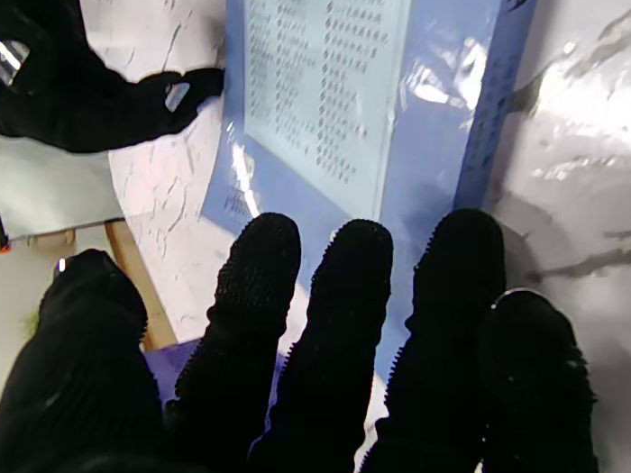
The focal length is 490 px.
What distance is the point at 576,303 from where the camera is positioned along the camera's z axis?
106mm

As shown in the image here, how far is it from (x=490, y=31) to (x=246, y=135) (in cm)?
12.4

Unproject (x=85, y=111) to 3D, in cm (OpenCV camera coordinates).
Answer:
(-9.7, -5.3, 20.5)

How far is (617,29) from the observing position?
0.089 metres

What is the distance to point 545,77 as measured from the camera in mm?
102

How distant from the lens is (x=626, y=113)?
0.090 metres

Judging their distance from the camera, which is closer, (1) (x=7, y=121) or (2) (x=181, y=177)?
(1) (x=7, y=121)

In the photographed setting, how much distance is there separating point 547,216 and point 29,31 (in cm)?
17.4

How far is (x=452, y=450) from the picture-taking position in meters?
0.089

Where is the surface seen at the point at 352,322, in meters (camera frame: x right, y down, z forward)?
(0.008, 0.019, 0.107)

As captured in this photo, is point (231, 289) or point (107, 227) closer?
point (231, 289)

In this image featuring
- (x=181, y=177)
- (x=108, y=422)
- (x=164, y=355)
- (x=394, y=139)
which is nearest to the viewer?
(x=108, y=422)

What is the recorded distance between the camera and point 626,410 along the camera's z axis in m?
0.100

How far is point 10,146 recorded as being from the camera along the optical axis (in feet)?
8.939

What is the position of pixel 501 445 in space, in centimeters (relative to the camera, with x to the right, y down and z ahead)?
(3.3, 3.7, 8.7)

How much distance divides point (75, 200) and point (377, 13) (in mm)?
2486

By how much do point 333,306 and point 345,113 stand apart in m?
0.066

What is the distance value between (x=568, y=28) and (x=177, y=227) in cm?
41.7

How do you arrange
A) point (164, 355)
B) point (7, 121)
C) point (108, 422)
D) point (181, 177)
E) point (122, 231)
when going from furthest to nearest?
point (122, 231), point (181, 177), point (164, 355), point (7, 121), point (108, 422)

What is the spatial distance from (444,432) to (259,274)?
48mm

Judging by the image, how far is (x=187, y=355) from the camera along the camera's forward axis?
1.062ft

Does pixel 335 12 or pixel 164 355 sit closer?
pixel 335 12

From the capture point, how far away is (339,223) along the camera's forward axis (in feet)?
0.528
